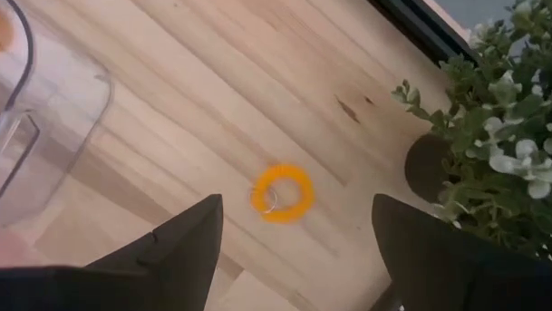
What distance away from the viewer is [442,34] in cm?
25.0

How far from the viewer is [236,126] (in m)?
0.25

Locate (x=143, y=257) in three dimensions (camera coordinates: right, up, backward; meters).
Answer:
(-0.028, -0.021, -0.060)

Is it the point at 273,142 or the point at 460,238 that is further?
the point at 273,142

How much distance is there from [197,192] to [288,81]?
12.4 centimetres

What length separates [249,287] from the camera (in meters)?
0.26

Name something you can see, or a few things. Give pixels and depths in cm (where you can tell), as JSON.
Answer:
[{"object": "small potted plant", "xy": [505, 147]}, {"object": "orange spring keychain", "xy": [282, 193], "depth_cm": 25.9}]

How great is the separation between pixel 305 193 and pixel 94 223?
182 mm

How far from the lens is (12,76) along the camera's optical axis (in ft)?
0.76

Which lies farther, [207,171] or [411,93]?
[207,171]

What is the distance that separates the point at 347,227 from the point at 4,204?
291 mm

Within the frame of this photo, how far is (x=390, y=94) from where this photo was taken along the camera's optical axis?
264 mm

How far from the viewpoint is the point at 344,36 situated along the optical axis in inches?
10.15

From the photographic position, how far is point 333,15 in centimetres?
25.6

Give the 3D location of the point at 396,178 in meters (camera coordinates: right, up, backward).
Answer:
(0.110, -0.021, -0.269)

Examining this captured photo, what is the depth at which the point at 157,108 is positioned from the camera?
0.24 metres

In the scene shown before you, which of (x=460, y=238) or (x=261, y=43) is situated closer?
(x=460, y=238)

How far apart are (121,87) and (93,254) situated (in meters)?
0.14
